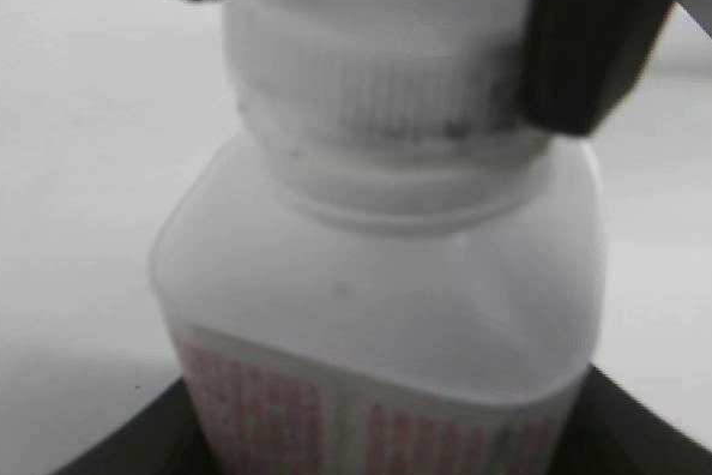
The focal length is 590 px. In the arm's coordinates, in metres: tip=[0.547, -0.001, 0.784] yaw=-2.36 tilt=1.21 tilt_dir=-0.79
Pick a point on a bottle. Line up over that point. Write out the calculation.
Bottle: pixel (427, 268)
Where the gripper would land: (385, 423)
Gap right in the picture ≈ 0.011 m
Gap up in the picture ≈ 0.044 m
Picture right, in the arm's axes = (cos(yaw), sin(yaw)) = (cos(-2.36), sin(-2.36)) = (-0.710, -0.704)
Picture up, in the arm's axes = (-sin(yaw), cos(yaw)) = (0.704, -0.710)
Move = gap right * picture right + gap up * picture up = 0.011 * (-0.710, -0.704) + 0.044 * (0.704, -0.710) = (0.023, -0.039) m
Goal = tip + move = (0.547, -0.001) + (0.023, -0.039) = (0.570, -0.040) m
Length of the move = sqrt(0.023^2 + (-0.039)^2) = 0.045 m
Lined up before moving (within 0.02 m)? 0.045 >= 0.02, so no
